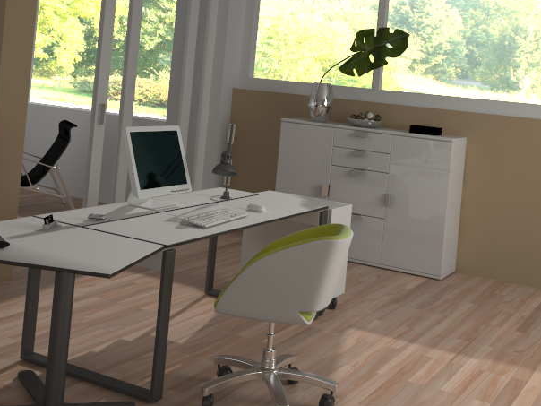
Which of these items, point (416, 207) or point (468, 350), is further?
point (416, 207)

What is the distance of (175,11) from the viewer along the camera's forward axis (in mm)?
6591

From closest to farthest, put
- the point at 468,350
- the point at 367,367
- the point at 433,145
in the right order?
1. the point at 367,367
2. the point at 468,350
3. the point at 433,145

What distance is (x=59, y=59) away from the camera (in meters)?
14.6

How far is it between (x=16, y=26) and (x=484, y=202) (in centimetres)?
374

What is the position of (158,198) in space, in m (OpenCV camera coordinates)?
(-0.65, -0.03, 4.67)

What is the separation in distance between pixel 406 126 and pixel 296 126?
0.93 metres

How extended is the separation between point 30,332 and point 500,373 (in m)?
2.41

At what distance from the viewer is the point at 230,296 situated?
3521 mm

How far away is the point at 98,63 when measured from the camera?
5916 mm

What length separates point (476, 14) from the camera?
6264 millimetres

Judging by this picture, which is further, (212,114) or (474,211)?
(212,114)

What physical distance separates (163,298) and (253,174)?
3.86m

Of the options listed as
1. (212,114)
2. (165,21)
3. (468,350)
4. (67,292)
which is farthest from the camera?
(212,114)

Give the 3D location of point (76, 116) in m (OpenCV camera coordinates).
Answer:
(-2.04, -0.92, 8.39)

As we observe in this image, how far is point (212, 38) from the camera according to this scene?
7178 mm

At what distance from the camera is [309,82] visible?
23.3ft

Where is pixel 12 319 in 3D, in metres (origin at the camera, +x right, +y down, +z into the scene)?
(-1.41, 0.62, 4.60)

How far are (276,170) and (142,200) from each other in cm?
287

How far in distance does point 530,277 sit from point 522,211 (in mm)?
503

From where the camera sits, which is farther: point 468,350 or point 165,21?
point 165,21

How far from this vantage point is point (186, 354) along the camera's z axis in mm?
4267

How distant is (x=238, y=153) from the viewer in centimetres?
742
